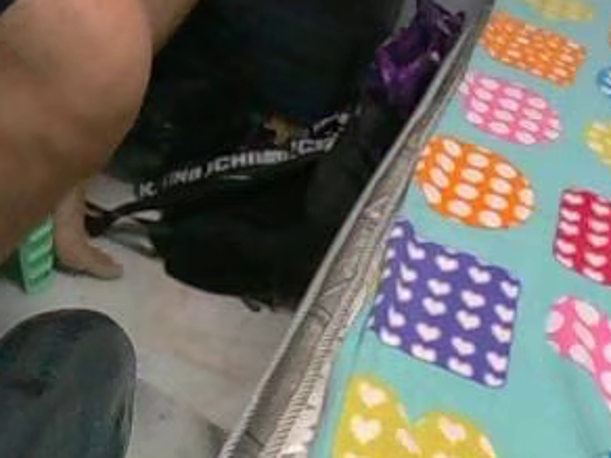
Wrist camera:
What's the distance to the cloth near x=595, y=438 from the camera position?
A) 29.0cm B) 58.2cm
B)
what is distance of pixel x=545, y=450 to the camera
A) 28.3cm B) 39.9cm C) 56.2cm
C)
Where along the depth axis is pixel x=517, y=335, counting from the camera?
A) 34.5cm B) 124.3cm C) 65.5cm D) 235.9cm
C)
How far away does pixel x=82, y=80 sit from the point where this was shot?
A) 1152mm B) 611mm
B)
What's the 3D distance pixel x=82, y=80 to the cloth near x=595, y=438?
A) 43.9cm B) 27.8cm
A)
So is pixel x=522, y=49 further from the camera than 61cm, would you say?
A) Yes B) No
A)
